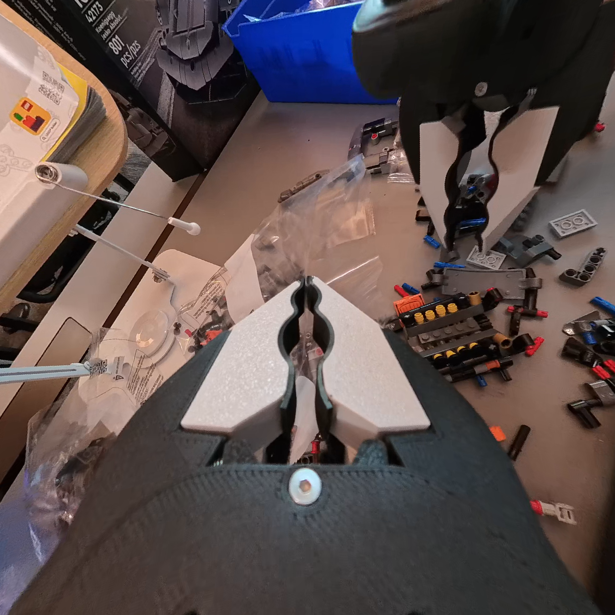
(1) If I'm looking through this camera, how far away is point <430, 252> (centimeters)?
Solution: roughly 24.1 centimeters
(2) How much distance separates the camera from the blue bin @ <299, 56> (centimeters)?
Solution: roughly 32.4 centimeters
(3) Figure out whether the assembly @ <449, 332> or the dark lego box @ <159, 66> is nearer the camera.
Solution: the assembly
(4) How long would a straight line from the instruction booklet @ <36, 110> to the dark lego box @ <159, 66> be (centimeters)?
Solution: roughly 24.4 centimeters
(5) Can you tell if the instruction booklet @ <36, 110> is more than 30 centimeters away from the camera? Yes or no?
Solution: no
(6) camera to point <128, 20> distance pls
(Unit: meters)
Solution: roughly 0.287 meters
